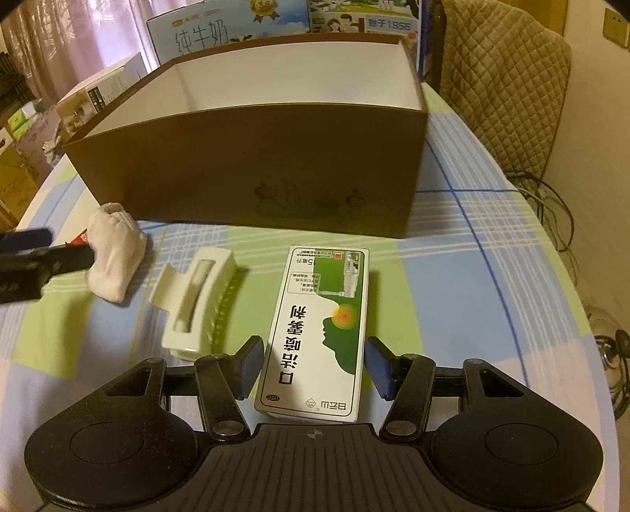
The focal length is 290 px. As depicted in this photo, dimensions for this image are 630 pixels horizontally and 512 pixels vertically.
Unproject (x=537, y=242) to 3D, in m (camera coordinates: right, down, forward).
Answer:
(0.212, -0.029, 0.220)

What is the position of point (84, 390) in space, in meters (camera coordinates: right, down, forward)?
(-0.198, 0.101, 0.181)

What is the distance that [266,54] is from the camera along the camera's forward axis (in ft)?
1.036

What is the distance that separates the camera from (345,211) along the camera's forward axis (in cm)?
22.3

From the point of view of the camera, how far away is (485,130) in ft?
1.872

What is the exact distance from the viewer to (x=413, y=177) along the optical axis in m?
0.182

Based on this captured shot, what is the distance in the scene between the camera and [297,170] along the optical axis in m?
0.196

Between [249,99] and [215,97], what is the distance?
58mm

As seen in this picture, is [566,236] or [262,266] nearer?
[262,266]

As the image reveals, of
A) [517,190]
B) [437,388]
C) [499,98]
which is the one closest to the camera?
[437,388]

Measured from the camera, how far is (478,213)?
0.246 meters

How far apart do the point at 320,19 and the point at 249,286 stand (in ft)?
1.675

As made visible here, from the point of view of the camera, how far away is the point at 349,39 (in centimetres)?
28.3

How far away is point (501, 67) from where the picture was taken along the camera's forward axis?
1.420 ft

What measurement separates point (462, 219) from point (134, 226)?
0.307 metres

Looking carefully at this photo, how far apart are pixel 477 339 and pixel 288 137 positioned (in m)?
0.187

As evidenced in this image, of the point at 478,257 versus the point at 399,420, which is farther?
the point at 478,257

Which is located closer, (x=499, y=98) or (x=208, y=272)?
(x=208, y=272)

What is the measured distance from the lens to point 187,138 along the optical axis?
184mm

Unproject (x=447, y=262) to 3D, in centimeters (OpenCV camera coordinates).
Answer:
(10.7, -0.9, 22.0)

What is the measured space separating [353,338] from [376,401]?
58mm

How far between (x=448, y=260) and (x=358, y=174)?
10.1 centimetres

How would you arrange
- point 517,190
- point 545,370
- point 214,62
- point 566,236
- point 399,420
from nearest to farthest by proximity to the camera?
point 399,420, point 545,370, point 517,190, point 214,62, point 566,236
